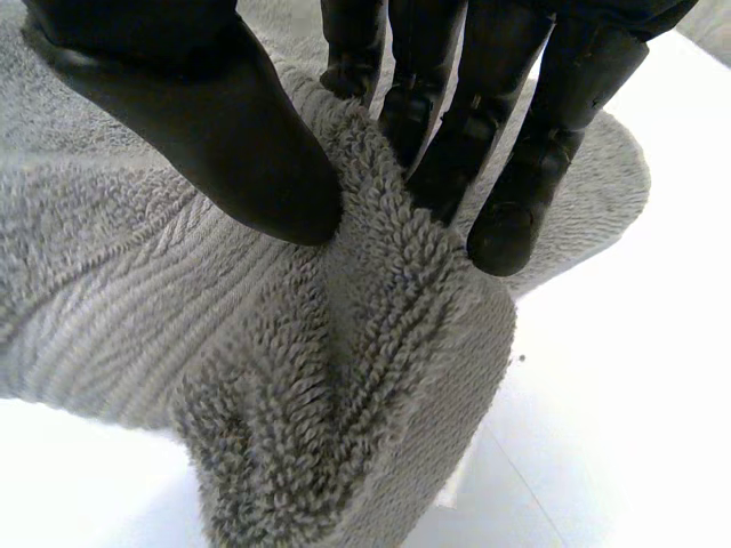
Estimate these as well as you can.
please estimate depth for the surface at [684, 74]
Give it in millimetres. Estimated at 449 mm.
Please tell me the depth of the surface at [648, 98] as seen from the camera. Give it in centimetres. I'd estimate 40.0 cm.
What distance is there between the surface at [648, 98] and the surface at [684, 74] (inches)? Roughly 3.7 in in a straight line.
